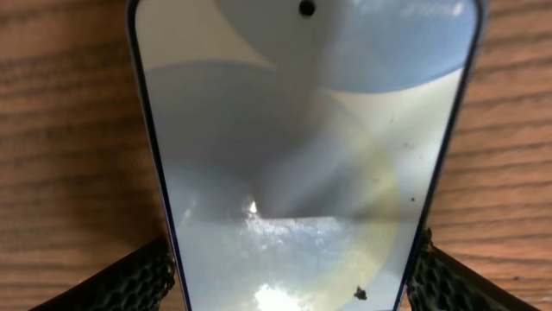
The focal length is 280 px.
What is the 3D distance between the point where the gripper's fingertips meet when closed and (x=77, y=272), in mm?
70

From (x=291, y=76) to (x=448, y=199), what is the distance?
0.212ft

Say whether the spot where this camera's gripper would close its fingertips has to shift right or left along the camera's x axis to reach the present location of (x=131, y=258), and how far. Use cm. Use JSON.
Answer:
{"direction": "left", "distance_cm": 4.0}

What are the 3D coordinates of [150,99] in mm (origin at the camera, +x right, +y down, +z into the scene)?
(-32, -14, 71)

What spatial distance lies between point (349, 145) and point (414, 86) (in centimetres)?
2.1

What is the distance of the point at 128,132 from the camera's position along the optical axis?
0.07 m

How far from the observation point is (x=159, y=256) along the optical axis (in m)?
0.09

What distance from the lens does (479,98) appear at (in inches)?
2.91

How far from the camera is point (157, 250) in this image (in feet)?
0.30

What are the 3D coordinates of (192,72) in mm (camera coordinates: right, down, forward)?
(-20, -20, 68)

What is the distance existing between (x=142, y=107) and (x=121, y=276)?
4.4 centimetres

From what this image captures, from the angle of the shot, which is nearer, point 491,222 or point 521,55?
point 521,55

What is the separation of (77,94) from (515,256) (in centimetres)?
15.0

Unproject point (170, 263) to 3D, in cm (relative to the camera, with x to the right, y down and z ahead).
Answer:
(-3.7, 3.7, 9.7)

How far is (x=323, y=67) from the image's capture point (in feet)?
0.22

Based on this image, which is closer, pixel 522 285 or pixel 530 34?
pixel 530 34

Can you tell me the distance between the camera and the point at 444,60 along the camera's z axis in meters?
0.07

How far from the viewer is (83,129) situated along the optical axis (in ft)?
0.24

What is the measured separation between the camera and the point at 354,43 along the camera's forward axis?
0.07 metres

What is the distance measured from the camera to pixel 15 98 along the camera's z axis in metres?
0.07

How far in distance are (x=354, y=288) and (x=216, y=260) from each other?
0.159 ft

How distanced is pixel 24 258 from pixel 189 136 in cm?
7.7

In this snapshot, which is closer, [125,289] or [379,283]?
[125,289]

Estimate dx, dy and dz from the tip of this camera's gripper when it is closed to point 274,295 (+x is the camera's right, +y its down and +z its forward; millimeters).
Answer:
(0, 14, 1)
